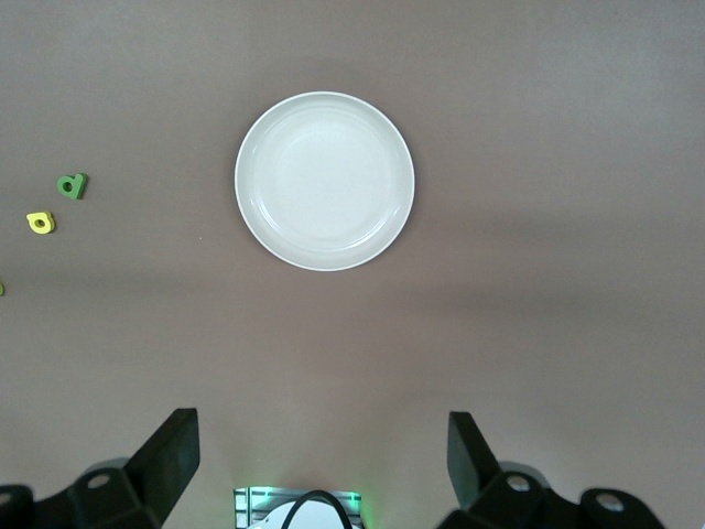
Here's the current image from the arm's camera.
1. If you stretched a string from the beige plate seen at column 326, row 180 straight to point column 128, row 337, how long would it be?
33.7 centimeters
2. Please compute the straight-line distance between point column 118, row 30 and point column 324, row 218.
28.7 centimeters
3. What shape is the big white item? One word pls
Round
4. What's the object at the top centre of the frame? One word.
Plate
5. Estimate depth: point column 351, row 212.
49.8 centimeters
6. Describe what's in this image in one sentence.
A white plate sits on a plain grey-brown surface with a few small green and yellow pieces to its left, and black gripper fingers and a green-lit device show along the bottom edge.
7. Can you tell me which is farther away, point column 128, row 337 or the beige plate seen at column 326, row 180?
Point column 128, row 337
